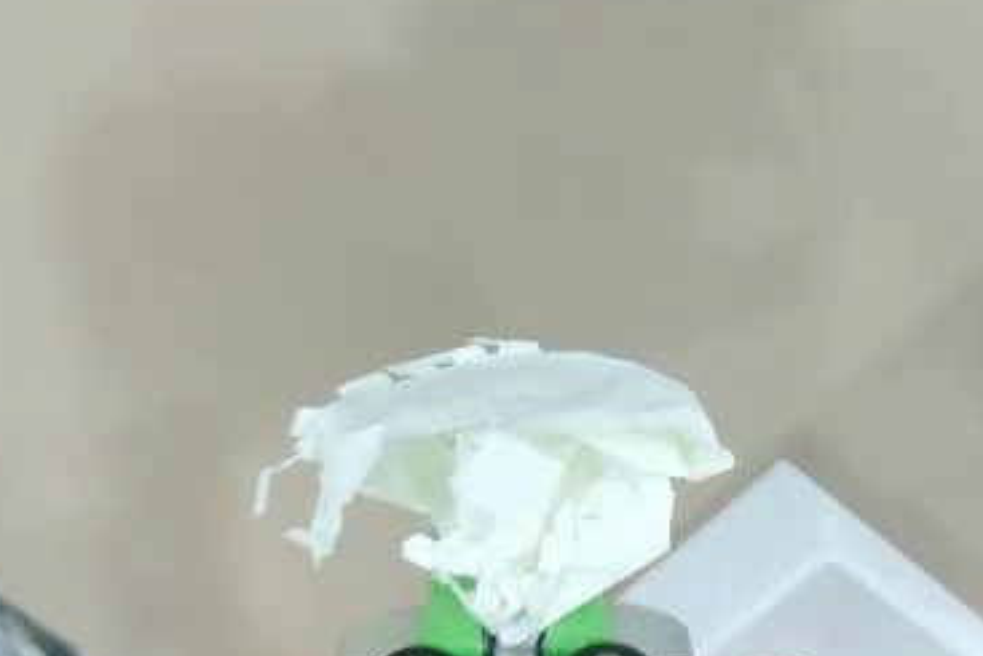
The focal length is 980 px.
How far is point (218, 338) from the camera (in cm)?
34.5
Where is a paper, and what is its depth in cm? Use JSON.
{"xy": [539, 459], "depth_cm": 11.8}
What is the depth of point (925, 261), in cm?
34.9
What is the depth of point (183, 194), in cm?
31.7
